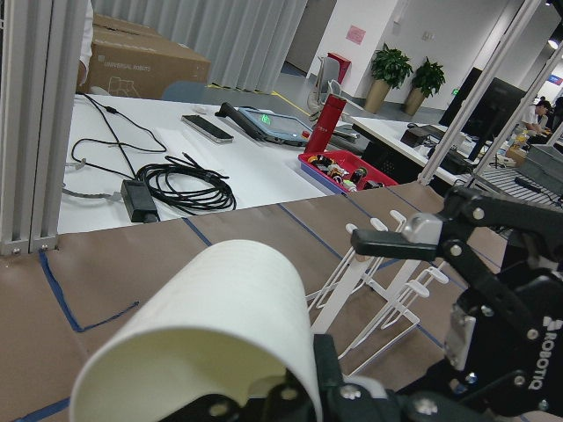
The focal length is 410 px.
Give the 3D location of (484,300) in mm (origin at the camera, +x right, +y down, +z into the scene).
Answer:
(95, 41, 193)

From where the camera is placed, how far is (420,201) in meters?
1.22

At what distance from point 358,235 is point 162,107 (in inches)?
48.35

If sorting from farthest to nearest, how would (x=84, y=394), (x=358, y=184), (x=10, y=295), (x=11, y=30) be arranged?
(x=358, y=184)
(x=10, y=295)
(x=11, y=30)
(x=84, y=394)

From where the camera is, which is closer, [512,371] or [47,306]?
[512,371]

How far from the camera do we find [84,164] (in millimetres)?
867

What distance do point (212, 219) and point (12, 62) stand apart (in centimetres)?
40.8

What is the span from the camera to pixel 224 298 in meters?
0.13

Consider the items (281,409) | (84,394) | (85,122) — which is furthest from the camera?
(85,122)

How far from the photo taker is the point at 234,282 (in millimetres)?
138

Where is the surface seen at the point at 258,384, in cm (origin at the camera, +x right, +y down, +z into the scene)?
(-1.0, 6.7, 15.9)

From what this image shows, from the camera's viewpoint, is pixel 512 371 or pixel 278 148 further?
pixel 278 148

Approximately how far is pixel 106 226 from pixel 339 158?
0.93 metres

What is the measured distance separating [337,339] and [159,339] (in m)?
0.48

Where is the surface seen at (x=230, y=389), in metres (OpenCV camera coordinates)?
(-0.021, 0.071, 0.163)

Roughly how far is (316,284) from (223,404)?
1.945 ft

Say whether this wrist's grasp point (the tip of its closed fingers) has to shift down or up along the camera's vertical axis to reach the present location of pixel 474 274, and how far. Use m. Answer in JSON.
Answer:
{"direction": "up", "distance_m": 0.029}

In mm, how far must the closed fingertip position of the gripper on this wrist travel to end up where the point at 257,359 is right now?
23

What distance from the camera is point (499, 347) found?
196 mm

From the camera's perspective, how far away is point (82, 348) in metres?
0.43

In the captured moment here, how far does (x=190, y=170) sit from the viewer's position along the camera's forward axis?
3.252ft

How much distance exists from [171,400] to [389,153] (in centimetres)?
210.3

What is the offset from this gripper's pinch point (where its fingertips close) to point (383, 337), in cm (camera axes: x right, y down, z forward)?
(14.3, 13.7, 47.6)

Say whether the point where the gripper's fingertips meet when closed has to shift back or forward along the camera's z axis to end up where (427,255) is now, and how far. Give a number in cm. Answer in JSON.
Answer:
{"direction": "forward", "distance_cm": 3.2}

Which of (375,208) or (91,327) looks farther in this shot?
(375,208)

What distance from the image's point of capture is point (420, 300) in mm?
766

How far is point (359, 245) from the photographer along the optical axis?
19.2 cm
